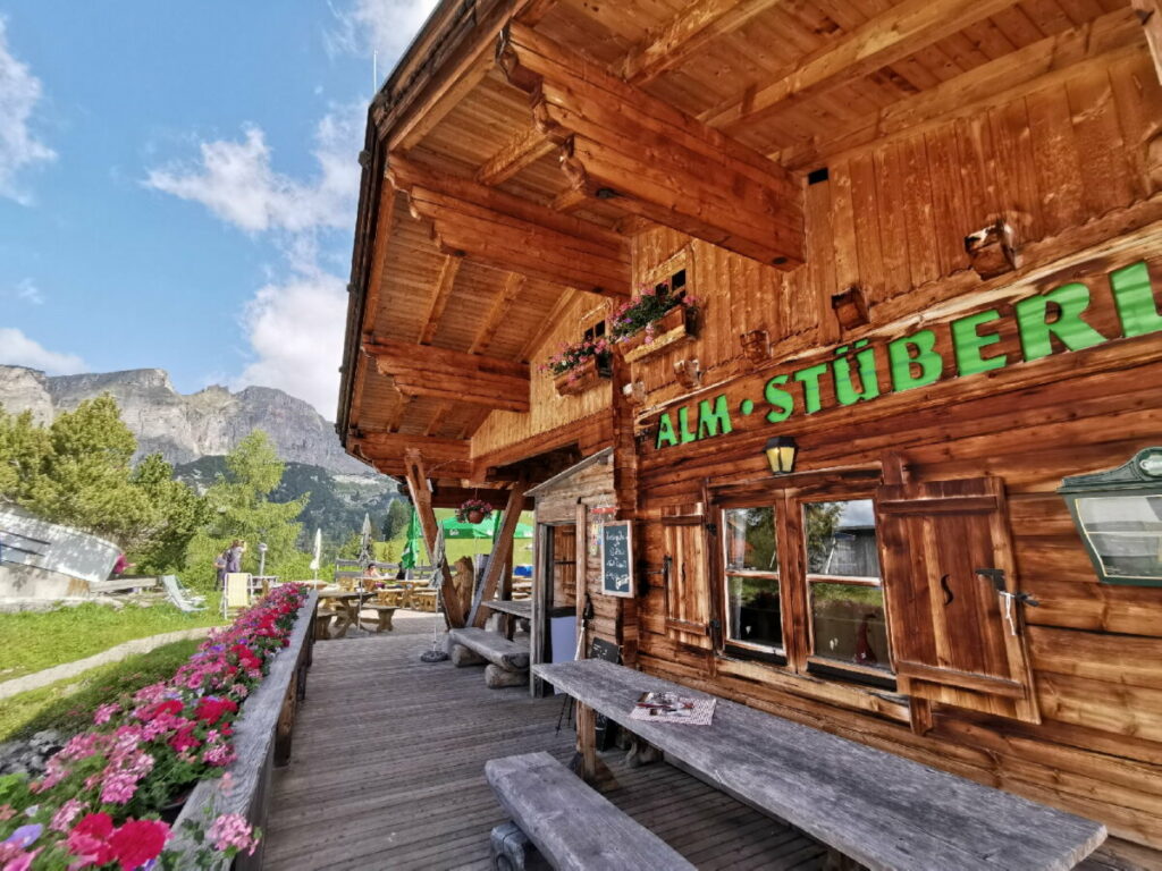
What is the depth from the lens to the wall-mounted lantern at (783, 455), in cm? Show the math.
Opposite edges: (781, 436), (781, 475)
Real size across the view ≈ 30.2 cm
Size in pixels = 475 - 436 = 39 px
Focal length ≈ 530 px
Depth = focal length * real size / size in pixels = 530 * 30.2 / 39 = 410.4 cm
